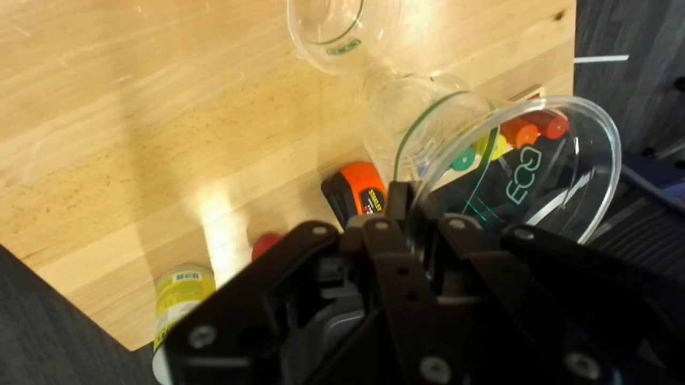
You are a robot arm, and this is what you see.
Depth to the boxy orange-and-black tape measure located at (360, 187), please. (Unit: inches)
Depth: 18.0 in.
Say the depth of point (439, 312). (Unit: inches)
Point (439, 312) sits about 3.1 in away.
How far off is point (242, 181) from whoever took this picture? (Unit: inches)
Looks like 17.4 in.
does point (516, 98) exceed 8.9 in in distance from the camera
Yes.
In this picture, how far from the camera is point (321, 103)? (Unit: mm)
That's 434 mm.
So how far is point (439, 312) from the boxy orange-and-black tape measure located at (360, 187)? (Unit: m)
Roughly 0.379 m in a straight line.
